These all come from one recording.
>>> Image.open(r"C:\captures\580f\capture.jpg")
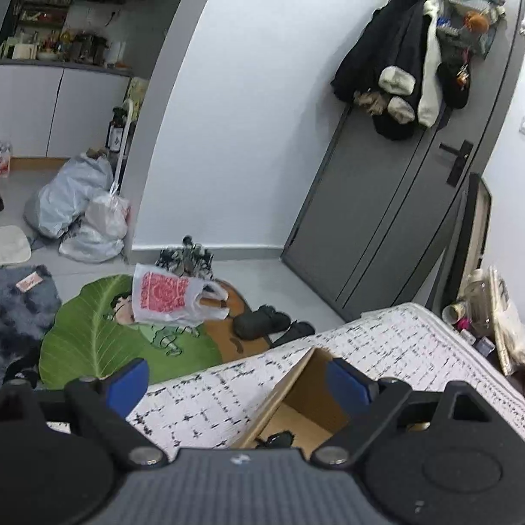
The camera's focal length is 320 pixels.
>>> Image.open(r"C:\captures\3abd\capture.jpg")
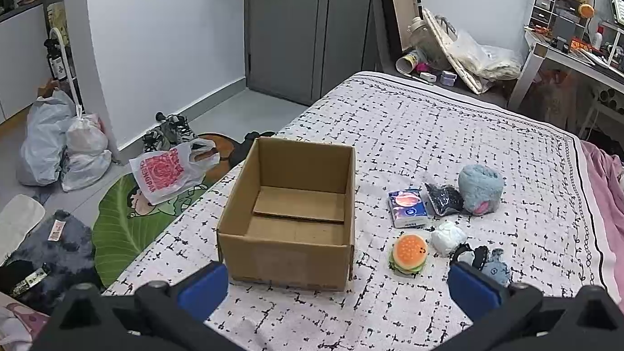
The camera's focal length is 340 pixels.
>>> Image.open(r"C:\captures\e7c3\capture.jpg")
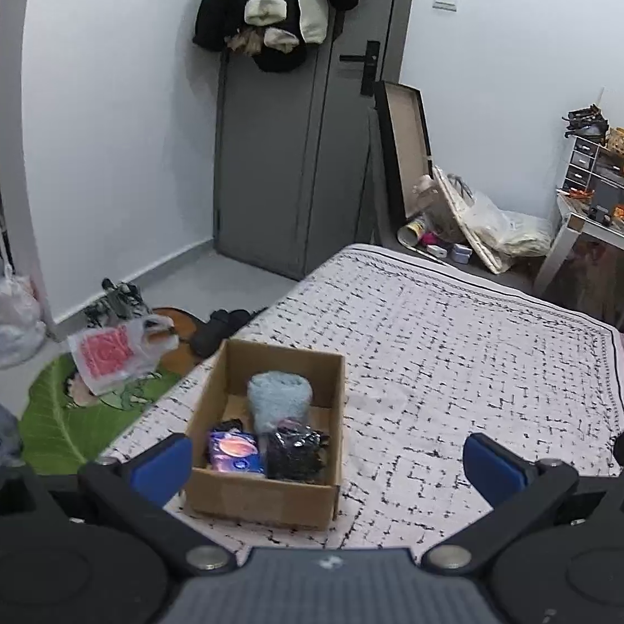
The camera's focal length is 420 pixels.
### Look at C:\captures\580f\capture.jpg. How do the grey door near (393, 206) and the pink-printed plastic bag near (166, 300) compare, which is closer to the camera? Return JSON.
{"answer": "pink-printed plastic bag"}

